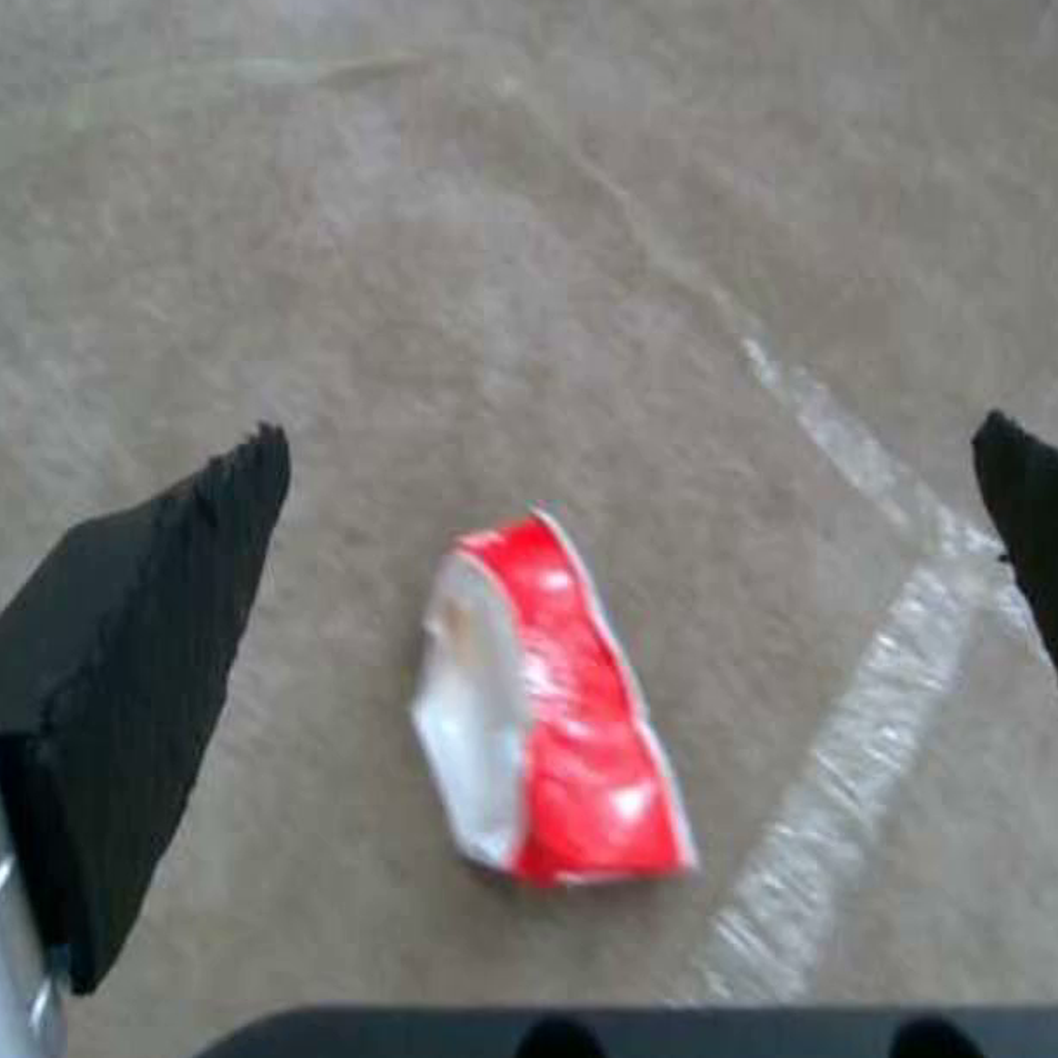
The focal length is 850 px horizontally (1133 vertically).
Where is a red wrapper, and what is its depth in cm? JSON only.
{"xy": [550, 710], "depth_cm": 35.7}
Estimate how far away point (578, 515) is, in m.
0.49
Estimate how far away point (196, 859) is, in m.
0.35
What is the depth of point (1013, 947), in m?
0.40
